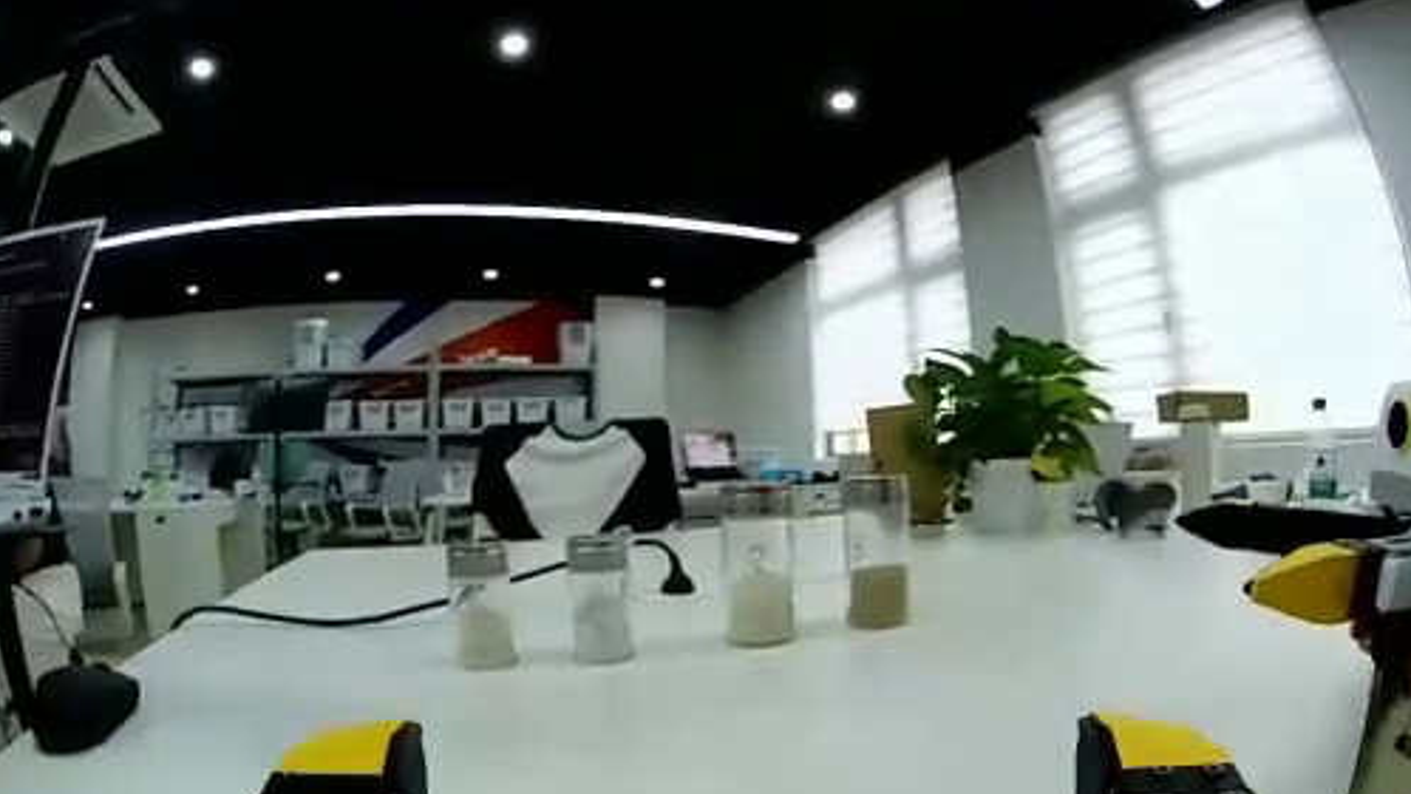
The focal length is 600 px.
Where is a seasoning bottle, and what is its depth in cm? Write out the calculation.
Pixel: (757, 511)
Endpoints: (724, 565), (792, 563)
Apparent size = √((792 - 724)² + (565 - 563)²) = 68 px
Physical size ≈ 4.9 cm
Depth = focal length × physical size / apparent size = 600 × 4.9 / 68 = 43.2 cm
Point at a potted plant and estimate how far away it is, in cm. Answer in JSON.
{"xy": [1004, 415], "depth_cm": 94.5}
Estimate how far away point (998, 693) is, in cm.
30.5
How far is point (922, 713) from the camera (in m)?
0.291
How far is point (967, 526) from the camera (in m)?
1.088
